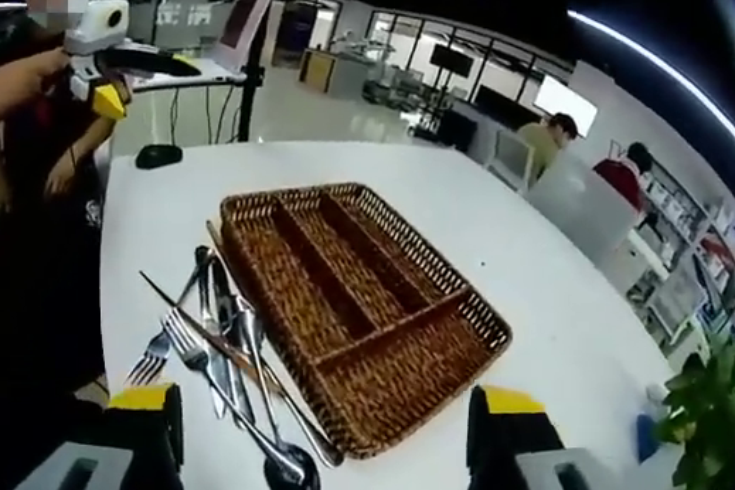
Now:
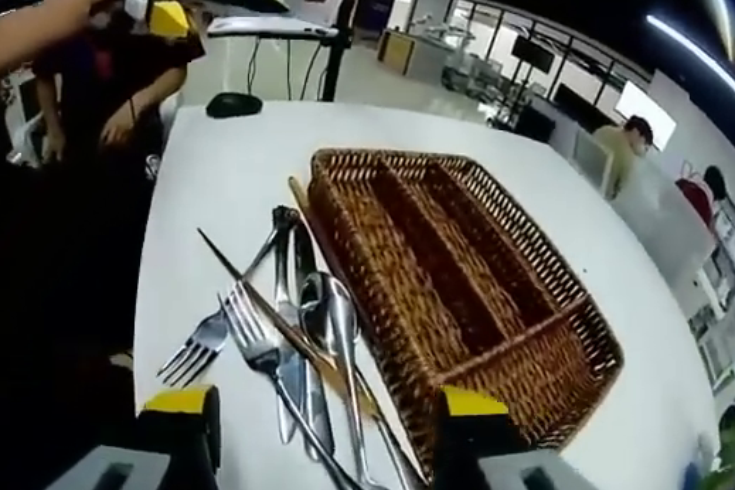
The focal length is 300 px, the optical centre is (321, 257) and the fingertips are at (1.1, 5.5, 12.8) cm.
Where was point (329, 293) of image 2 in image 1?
[239, 311]
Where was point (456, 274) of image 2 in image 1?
[337, 284]
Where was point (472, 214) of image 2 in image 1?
[358, 232]
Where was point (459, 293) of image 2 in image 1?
[341, 299]
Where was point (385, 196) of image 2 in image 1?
[283, 227]
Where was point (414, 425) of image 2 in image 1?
[310, 398]
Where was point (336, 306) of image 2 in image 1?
[246, 319]
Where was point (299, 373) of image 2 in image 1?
[224, 368]
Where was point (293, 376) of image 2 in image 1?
[220, 370]
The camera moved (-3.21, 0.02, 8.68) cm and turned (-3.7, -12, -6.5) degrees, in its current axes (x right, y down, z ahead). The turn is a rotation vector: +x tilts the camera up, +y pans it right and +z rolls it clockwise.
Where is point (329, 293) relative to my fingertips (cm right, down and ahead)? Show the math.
Match in image 1: (239, 311)
Lens distortion: too large to triangulate
Depth ≈ 22.1 cm
Right of the camera = (x − centre x) × depth ÷ focal length = (329 − 321) × 22.1 ÷ 300 = 0.6 cm
Down from the camera = (y − centre y) × depth ÷ focal length = (293 − 257) × 22.1 ÷ 300 = 2.7 cm
Offset = (right, down, depth) − fingertips = (0.6, 2.7, 22.1) − (1.1, 5.5, 12.8) = (-0.5, -2.8, 9.3) cm
Would the fingertips close on that exact spot? no
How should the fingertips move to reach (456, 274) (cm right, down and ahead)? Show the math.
Match in image 1: (337, 284)
Lens distortion: too large to triangulate
Depth ≈ 24.0 cm
Right of the camera ≈ 11.7 cm
Down from the camera ≈ 1.4 cm
Offset = (right, down, depth) − fingertips = (11.7, 1.4, 24.0) − (1.1, 5.5, 12.8) = (10.6, -4.1, 11.2) cm
Would the fingertips close on that exact spot? no
